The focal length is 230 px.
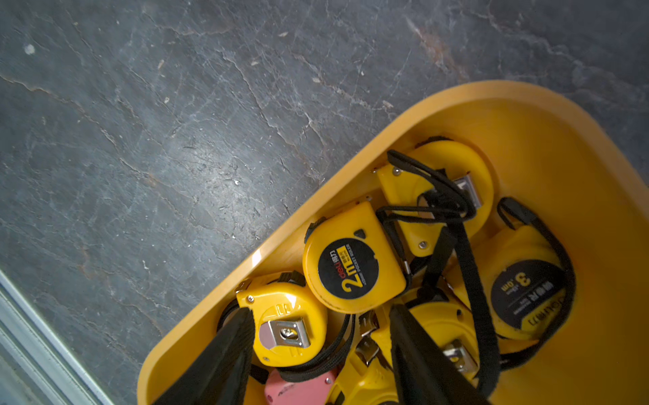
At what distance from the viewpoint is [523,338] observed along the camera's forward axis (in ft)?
0.412

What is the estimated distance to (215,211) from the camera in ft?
0.559

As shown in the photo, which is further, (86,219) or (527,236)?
(86,219)

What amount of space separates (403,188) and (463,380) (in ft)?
0.299

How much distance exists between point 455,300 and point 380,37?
15.5 cm

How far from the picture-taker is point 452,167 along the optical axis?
0.127 metres

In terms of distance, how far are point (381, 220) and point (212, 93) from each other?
0.453ft

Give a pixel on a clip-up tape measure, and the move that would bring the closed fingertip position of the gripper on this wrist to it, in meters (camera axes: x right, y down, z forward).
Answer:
(284, 326), offset (-0.023, 0.027, 0.050)

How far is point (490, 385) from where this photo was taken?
0.106m

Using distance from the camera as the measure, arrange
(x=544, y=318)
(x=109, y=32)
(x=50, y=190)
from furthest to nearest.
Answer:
1. (x=50, y=190)
2. (x=109, y=32)
3. (x=544, y=318)

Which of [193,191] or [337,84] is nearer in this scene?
[337,84]

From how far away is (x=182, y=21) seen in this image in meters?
0.151

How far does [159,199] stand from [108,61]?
0.315ft

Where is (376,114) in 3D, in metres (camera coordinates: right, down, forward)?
(0.037, -0.050, 0.148)

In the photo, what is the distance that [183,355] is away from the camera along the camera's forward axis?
0.472 ft

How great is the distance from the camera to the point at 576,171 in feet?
0.316

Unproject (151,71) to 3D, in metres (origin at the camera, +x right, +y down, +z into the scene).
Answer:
(-0.118, -0.082, 0.158)

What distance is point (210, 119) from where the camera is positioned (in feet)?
0.523
